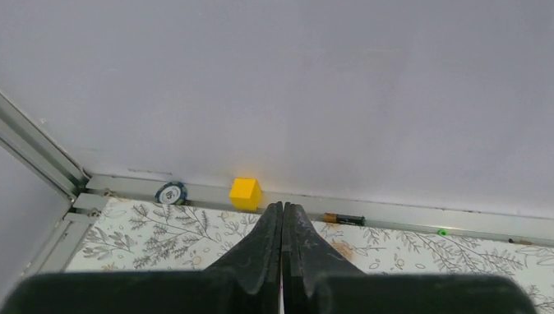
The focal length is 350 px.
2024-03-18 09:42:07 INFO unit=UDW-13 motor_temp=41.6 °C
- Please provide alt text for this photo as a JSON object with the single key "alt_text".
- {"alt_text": "Dark gripper fingers in front of a patterned surface with a few small objects along its far edge, beside a plain pale wall."}
- I want to know how far the yellow cube at column 245, row 192 is from the spot at column 405, row 20.
- roughly 23.9 cm
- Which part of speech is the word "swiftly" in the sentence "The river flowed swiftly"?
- An adverb
- In this picture, how far from the camera is the spot at column 338, row 261?
- roughly 8.2 cm
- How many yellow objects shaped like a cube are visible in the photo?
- One
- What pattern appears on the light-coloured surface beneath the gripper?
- The surface bears a botanical pattern of grey leafy branches on a pale background.
- Report the point-to-point distance between the poker chip at column 172, row 192 and the battery at column 343, row 219.
- roughly 20.9 cm
- Please report the distance between the lens and the yellow cube at column 245, row 192.
- roughly 38.1 cm
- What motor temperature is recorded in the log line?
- 41.6 °C
